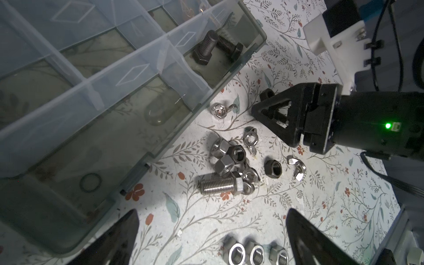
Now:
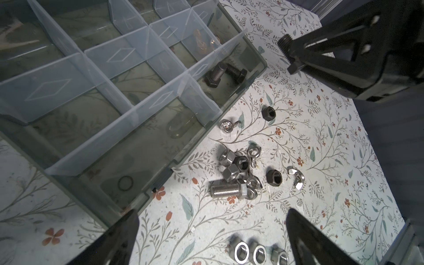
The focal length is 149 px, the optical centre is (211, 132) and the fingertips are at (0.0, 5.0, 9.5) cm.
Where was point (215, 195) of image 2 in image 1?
[206, 191]
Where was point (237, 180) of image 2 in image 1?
[232, 173]
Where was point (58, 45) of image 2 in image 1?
out of view
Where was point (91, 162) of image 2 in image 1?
[39, 157]
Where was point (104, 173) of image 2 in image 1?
[60, 170]
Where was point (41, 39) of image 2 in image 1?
out of view
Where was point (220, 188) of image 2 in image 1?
[212, 183]
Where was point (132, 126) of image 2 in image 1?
[95, 109]
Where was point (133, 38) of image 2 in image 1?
out of view
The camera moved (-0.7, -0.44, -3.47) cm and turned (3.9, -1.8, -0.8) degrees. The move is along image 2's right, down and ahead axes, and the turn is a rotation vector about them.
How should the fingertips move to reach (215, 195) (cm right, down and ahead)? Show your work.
Same point in image 1: (206, 191)
Lens distortion: small
With the camera's turn undone = (206, 191) rotated by (-3.9, 1.8, 0.8) degrees = (210, 203)
Shift in y = 203 - 195 = 8 px, too small to triangulate
Depth by eye ≈ 19.4 cm
Right of the camera ≈ 0.5 cm
Down from the camera ≈ 7.7 cm
Offset = (right, down, depth) - fingertips = (0.5, 7.7, 19.4) - (0.0, 5.0, 9.5) = (0.5, 2.7, 9.9) cm
Between the fingers? no
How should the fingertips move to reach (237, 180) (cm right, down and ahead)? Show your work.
Same point in image 1: (232, 173)
Lens distortion: small
With the camera's turn undone = (232, 173) rotated by (-3.9, 1.8, 0.8) degrees = (237, 185)
Shift in y = 185 - 180 = 5 px, too small to triangulate
Depth by eye ≈ 21.2 cm
Right of the camera ≈ 3.7 cm
Down from the camera ≈ 6.4 cm
Offset = (right, down, depth) - fingertips = (3.7, 6.4, 21.2) - (0.0, 5.0, 9.5) = (3.7, 1.4, 11.7) cm
Between the fingers? no
